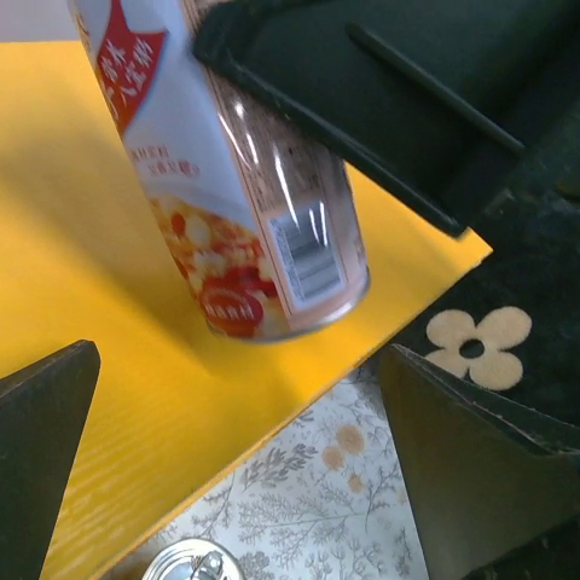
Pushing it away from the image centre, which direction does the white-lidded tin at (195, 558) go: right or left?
Left

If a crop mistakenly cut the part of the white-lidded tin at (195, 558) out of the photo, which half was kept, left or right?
Right

